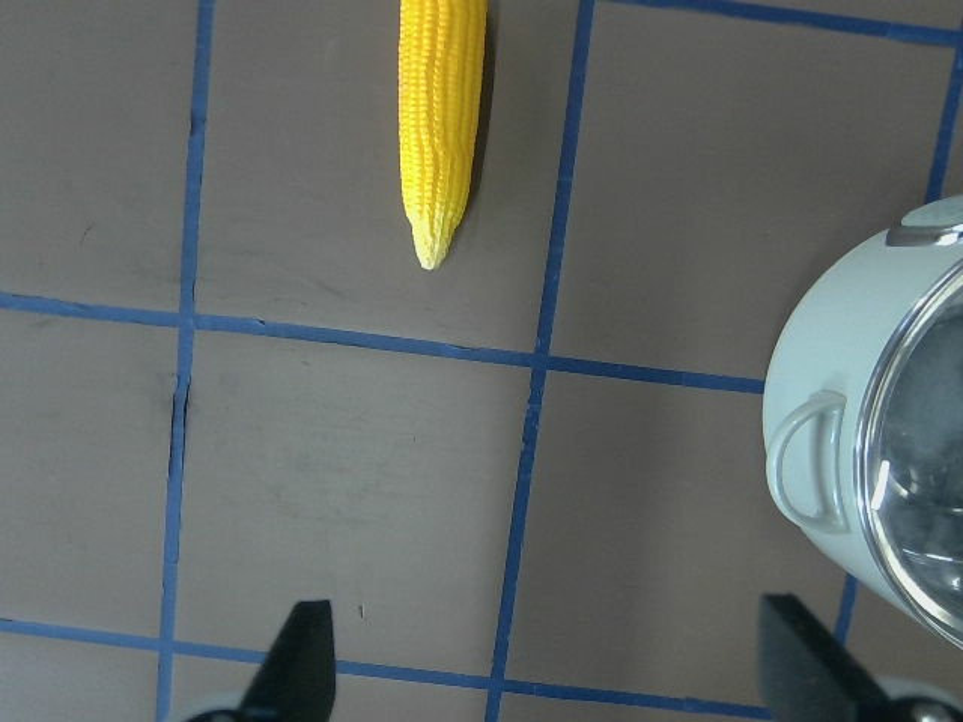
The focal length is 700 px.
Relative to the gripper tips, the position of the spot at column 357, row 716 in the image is lower.
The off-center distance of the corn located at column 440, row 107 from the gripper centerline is 39 mm left.
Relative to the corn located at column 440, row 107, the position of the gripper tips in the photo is lower.
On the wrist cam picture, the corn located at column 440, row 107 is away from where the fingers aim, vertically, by 180 mm up.
